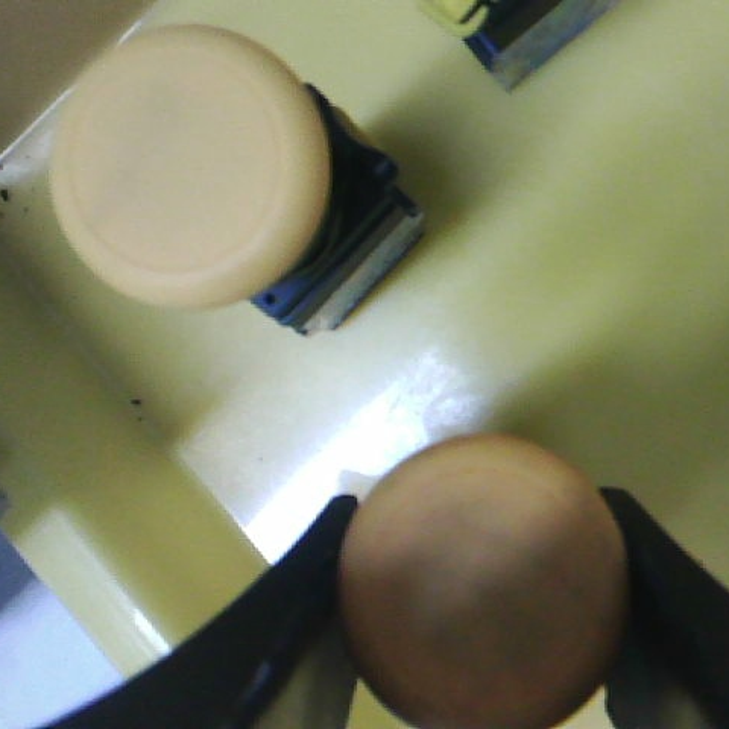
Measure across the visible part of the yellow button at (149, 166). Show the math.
Physical span: about 3.8 cm
Edges: (52, 166), (330, 166)
Span in the image = 330 - 52 = 278 px
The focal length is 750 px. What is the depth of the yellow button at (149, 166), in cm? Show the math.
Depth = focal length * physical span / span in the image = 750 * 3.8 / 278 = 10.3 cm
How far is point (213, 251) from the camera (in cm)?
10.0
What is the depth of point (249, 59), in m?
0.10
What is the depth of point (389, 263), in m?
0.17
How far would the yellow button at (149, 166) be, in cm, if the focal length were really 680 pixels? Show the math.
Depth = focal length * physical span / span in the image = 680 * 3.8 / 278 = 9.3 cm
